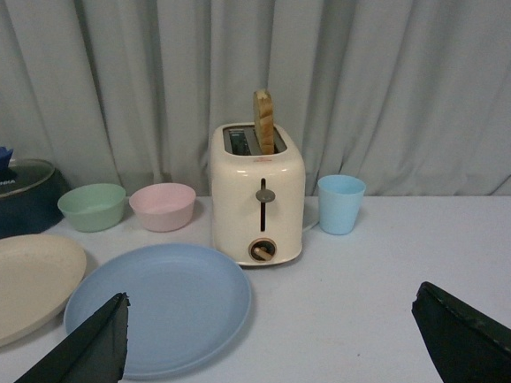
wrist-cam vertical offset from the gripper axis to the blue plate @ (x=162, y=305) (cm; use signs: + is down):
25.8
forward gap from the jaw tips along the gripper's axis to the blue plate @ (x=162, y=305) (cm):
26.0
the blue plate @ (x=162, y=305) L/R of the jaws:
left
